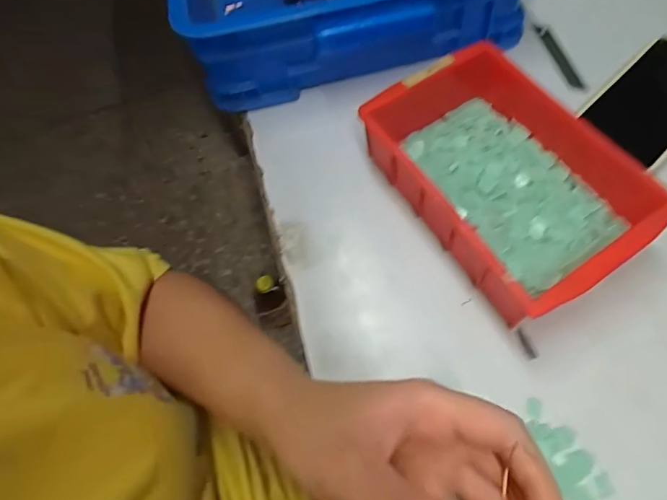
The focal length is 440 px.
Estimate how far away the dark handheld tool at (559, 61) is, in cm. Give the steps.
Edges: (539, 25), (580, 90)
Real span across the view ≈ 7.8 cm
Span in pixels = √((580 − 539)² + (90 − 25)²) = 77 px
Depth = focal length × real span ÷ span in pixels = 440 × 7.8 ÷ 77 = 44.6 cm
